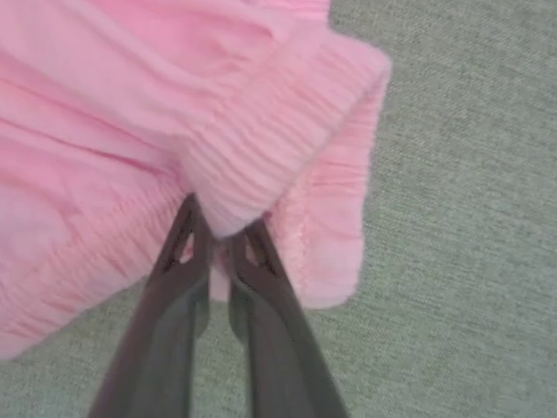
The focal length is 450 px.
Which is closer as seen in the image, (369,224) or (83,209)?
(83,209)

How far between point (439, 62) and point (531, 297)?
0.234 ft

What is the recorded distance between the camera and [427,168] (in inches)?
5.22

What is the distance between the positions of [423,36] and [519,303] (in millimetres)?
80

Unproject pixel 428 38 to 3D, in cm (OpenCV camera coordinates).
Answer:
(4.1, -4.7, 12.8)

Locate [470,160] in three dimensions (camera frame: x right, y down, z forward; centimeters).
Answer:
(5.2, -1.4, 13.4)

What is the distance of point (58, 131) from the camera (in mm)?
104

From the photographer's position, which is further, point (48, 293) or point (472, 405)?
point (472, 405)

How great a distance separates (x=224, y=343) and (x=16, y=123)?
0.084 m

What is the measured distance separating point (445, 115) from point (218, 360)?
9.5 centimetres

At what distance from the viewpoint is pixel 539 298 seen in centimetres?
14.4

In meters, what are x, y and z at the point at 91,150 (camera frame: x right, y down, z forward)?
(-0.046, -0.014, 0.106)

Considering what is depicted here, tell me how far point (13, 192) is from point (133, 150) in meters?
0.032

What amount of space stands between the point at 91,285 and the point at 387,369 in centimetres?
8.7

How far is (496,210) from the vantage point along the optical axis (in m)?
0.137

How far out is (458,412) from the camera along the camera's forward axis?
0.146 m

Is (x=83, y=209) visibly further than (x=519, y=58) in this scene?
No

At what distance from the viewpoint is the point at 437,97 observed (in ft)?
0.427

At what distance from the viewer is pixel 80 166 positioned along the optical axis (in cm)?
10.6

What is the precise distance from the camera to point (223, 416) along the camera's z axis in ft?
0.463

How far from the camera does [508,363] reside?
0.145 m
